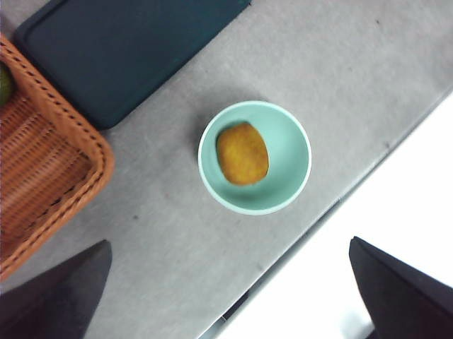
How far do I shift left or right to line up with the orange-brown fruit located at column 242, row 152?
right: 1.0 cm

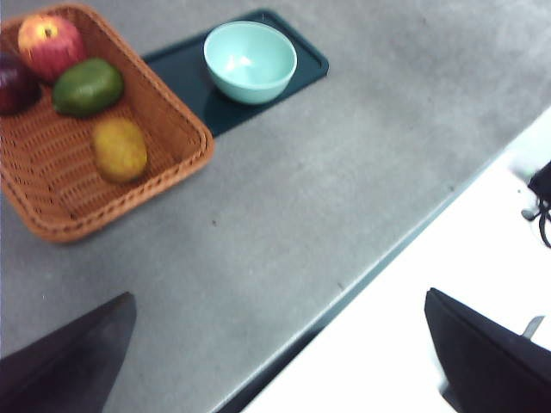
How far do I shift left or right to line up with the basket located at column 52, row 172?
left: 25.4 cm

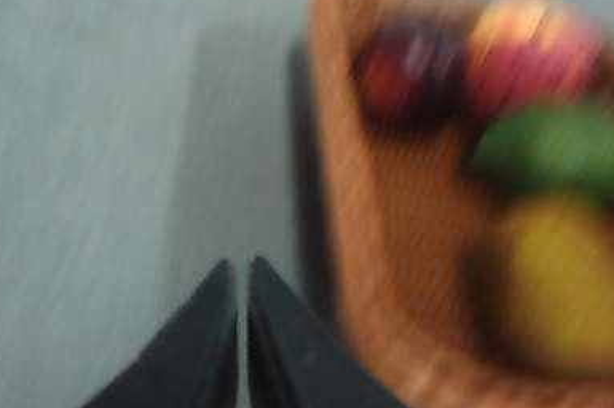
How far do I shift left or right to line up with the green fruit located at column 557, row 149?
right: 14.8 cm

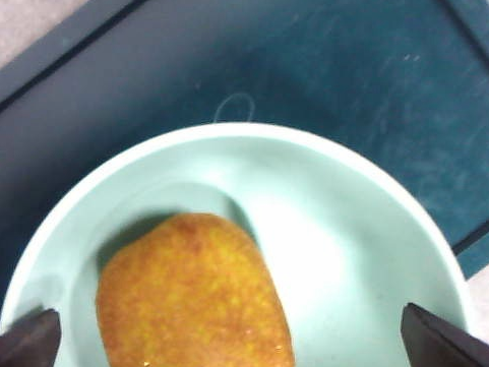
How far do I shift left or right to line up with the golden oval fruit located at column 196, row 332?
left: 1.1 cm

